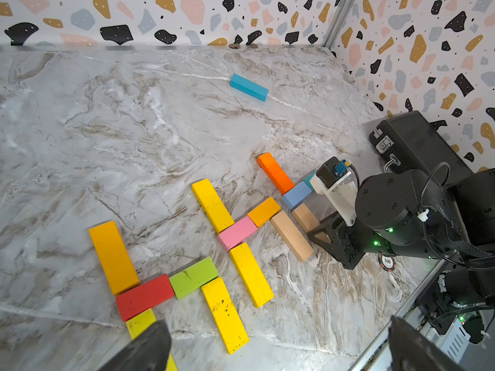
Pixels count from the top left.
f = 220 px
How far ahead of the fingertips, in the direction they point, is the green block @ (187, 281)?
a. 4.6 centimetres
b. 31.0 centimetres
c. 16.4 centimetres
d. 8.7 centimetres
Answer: c. 16.4 centimetres
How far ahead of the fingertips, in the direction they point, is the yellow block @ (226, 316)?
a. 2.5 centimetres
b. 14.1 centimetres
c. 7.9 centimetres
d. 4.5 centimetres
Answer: b. 14.1 centimetres
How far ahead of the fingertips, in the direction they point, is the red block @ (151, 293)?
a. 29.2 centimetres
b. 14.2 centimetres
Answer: b. 14.2 centimetres
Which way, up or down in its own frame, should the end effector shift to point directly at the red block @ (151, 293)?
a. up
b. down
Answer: b. down
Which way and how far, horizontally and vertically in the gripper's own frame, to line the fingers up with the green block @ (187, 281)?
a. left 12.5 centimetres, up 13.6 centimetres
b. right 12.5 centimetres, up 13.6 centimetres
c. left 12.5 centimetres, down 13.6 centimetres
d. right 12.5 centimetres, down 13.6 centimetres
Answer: c. left 12.5 centimetres, down 13.6 centimetres
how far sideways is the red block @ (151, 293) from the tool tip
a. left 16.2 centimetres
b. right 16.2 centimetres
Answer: a. left 16.2 centimetres
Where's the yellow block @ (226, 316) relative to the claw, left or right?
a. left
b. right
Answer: a. left
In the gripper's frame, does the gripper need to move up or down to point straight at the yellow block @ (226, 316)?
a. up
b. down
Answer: b. down
